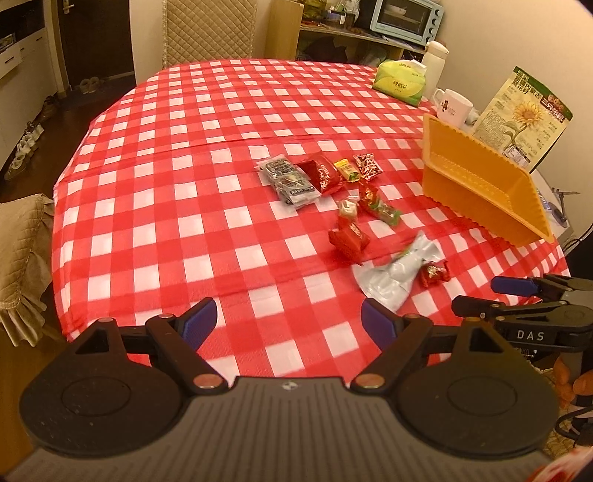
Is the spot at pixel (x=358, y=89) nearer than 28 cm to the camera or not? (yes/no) no
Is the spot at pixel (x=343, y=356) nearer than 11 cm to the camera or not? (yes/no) no
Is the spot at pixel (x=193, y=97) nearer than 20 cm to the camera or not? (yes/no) no
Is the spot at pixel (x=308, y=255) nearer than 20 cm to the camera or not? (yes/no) no
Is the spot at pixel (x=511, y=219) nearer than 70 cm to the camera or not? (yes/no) yes
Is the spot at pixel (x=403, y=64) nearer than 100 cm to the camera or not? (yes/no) yes
